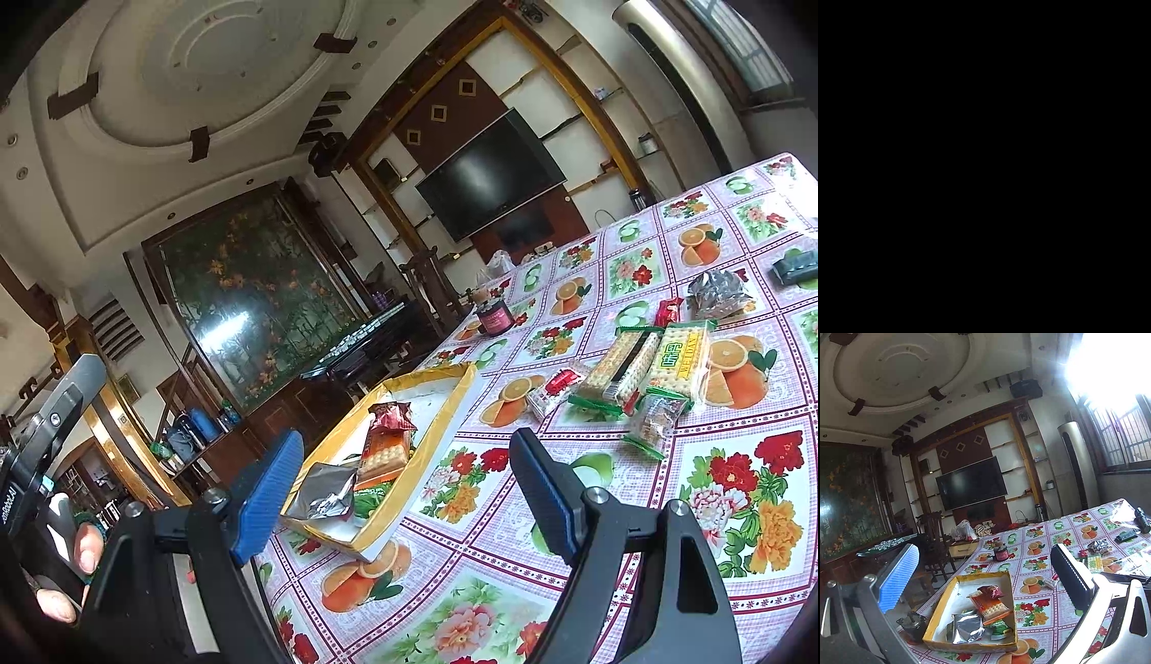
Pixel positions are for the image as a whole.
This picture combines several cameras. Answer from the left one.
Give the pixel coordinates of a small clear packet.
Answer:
[654, 422]

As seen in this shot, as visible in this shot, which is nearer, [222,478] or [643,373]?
[643,373]

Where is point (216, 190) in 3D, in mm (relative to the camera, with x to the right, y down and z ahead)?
(-2013, -1648, 2621)

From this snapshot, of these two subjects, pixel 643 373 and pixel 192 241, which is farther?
pixel 192 241

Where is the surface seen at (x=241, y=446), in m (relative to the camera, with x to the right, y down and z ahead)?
(-1.527, 0.949, 2.547)

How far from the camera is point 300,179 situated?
144.21 inches

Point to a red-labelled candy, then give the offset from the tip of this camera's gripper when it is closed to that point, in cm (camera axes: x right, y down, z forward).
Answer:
[555, 389], offset (14.1, 0.5, 14.4)

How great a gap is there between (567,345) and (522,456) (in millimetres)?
320

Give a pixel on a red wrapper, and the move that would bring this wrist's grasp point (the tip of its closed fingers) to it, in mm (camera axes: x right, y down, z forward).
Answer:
(668, 312), offset (263, -70, 105)

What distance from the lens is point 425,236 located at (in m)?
3.127

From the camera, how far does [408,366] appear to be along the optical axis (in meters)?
1.894

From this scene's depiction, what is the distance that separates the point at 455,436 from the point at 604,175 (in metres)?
2.372

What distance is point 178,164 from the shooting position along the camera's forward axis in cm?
186.6

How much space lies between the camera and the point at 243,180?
2.824m

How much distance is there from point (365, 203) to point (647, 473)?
3532mm

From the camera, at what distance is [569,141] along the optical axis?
1.730 m

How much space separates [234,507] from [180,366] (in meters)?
3.160

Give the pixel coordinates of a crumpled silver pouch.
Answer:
[721,294]

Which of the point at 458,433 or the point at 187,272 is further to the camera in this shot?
the point at 187,272

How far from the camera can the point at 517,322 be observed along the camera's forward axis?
55.8 centimetres

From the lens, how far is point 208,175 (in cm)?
232.8
